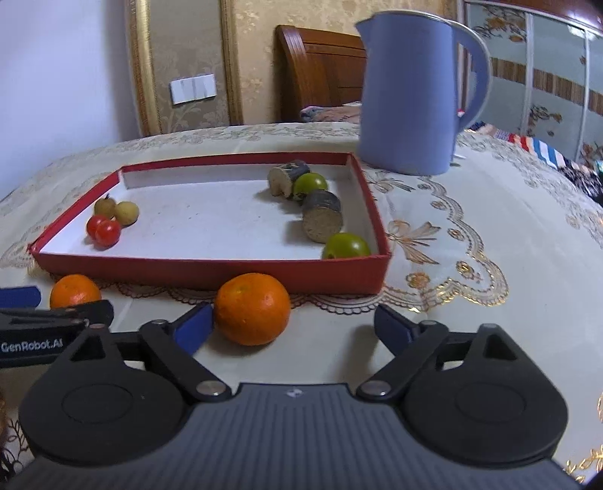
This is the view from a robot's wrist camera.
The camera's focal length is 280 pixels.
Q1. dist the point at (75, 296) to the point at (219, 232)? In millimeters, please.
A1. 138 mm

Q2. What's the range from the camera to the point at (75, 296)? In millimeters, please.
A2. 146 mm

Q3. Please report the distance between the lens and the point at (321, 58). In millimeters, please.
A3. 1129 mm

